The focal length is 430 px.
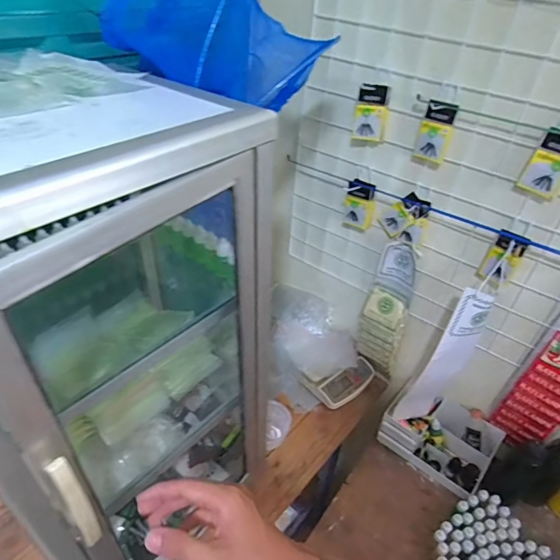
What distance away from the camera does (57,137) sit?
34.9cm

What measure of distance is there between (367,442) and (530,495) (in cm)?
35.4

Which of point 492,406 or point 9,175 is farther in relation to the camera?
point 492,406

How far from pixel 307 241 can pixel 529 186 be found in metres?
0.473

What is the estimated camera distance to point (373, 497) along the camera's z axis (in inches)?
35.13

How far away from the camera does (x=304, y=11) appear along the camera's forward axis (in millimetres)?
751

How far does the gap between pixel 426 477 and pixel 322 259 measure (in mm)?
534

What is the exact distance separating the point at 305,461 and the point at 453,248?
0.511m

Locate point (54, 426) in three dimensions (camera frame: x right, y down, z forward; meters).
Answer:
(-0.189, 0.122, 0.355)

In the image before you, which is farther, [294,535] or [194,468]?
[294,535]

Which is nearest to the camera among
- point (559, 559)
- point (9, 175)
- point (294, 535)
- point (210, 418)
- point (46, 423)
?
point (9, 175)

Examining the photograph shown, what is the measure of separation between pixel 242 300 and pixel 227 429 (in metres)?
0.379

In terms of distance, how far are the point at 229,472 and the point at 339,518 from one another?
255 millimetres

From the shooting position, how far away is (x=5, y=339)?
0.945 feet

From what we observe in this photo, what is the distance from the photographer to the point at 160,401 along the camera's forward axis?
66.0 cm

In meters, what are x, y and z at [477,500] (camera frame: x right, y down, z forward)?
(0.395, 0.441, 0.849)

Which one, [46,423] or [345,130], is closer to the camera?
[46,423]

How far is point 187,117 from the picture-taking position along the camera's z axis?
0.404 m

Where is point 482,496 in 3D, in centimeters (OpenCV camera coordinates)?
(40.7, 43.6, 85.4)

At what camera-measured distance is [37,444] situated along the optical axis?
354 mm

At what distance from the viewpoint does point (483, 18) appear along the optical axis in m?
0.599

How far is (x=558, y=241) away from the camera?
686 millimetres

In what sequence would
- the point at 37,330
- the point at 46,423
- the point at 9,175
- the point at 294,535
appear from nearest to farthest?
the point at 9,175 < the point at 46,423 < the point at 37,330 < the point at 294,535
